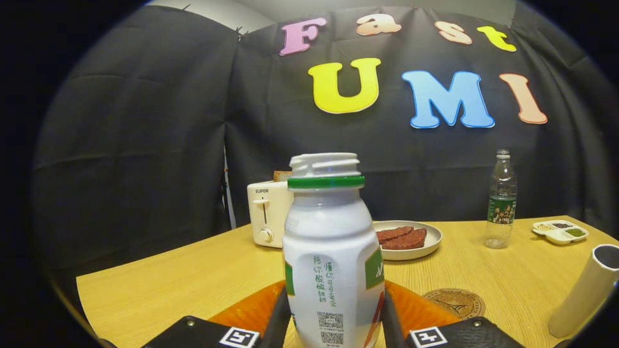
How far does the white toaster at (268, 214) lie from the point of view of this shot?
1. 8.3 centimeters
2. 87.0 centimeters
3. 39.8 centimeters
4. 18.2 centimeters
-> 3
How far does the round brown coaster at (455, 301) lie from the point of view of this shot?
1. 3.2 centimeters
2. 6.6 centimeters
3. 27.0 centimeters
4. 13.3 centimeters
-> 4
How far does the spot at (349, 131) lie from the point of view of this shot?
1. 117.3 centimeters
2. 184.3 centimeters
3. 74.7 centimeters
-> 3
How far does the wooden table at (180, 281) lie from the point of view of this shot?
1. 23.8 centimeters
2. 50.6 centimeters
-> 1
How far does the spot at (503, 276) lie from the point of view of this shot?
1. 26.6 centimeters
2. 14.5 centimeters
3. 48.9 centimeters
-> 2
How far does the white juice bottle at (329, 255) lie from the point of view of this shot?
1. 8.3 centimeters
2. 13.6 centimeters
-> 1
